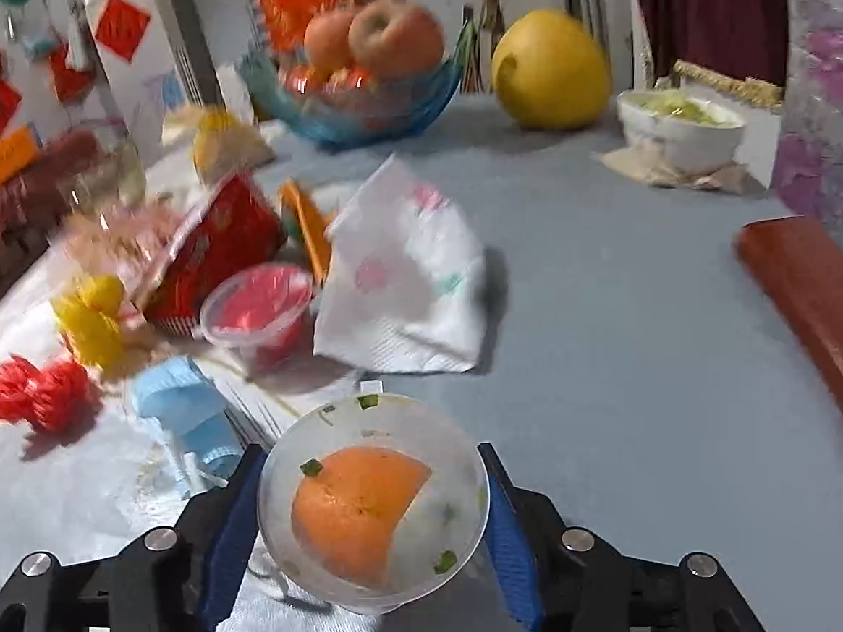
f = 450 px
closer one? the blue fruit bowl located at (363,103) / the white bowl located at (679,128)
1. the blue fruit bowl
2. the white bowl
2.
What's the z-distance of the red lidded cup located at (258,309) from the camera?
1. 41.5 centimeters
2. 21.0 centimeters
2.
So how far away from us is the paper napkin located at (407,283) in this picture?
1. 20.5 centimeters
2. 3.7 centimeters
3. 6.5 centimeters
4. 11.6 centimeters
1.
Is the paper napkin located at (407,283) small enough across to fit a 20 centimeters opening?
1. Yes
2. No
1.
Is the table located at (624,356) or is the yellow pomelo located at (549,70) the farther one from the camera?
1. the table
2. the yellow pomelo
2.
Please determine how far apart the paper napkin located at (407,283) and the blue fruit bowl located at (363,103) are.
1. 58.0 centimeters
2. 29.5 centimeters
2.
